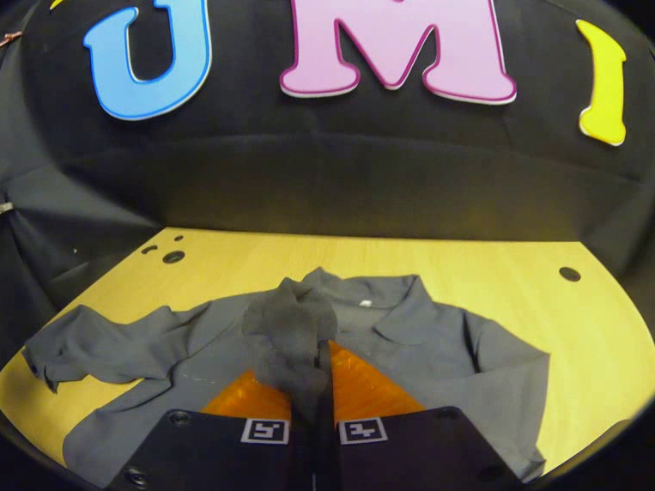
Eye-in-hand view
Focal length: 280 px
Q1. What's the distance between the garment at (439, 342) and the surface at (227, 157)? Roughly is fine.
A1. 478mm

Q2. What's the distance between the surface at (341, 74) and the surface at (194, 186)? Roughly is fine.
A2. 379mm

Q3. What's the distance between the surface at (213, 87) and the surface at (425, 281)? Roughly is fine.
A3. 507mm

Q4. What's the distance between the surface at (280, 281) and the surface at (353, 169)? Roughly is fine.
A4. 250mm

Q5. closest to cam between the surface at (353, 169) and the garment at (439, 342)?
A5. the garment at (439, 342)

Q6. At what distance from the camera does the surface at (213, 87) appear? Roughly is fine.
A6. 348mm

